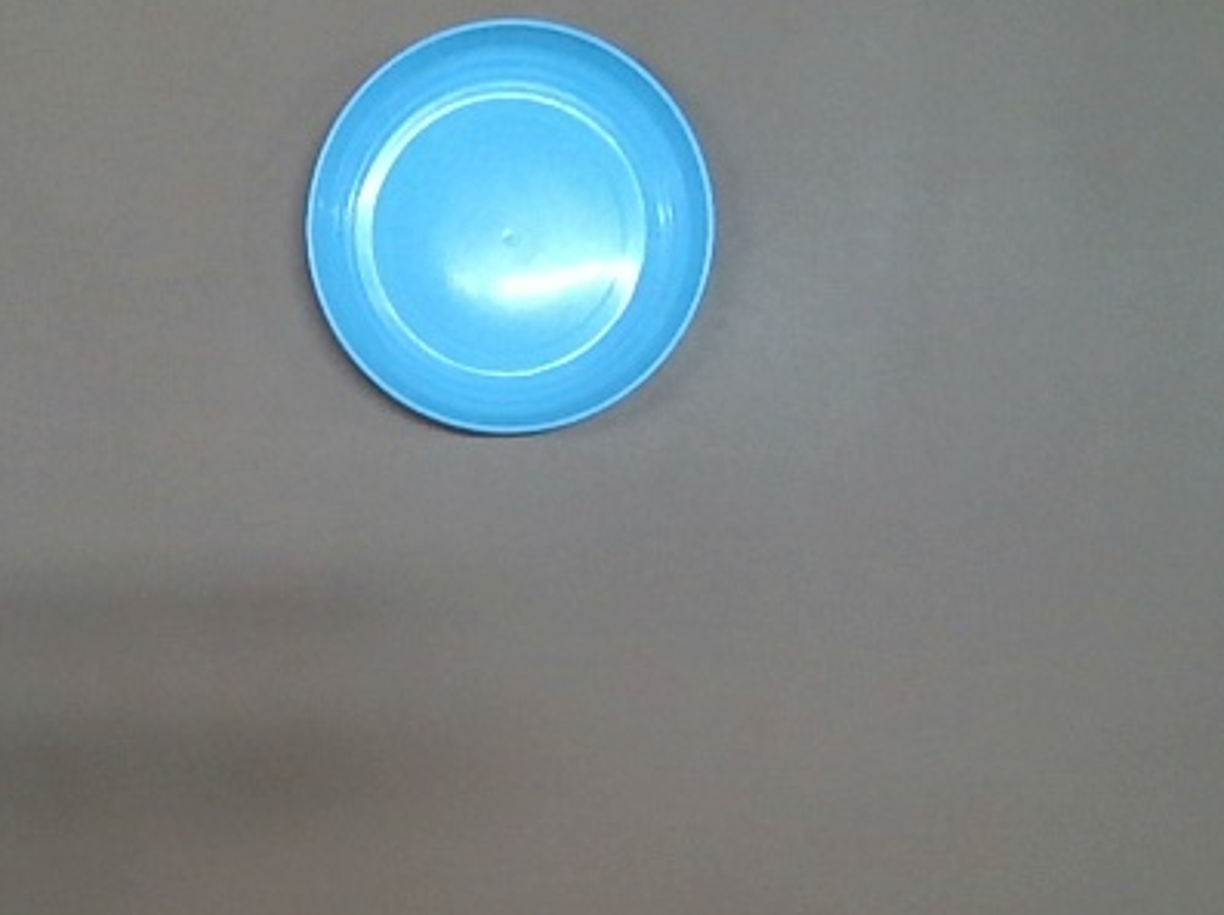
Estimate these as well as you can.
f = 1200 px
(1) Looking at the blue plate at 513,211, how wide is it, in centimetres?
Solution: Somewhere near 19.7cm.
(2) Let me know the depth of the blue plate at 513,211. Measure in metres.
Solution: That's 0.592m.
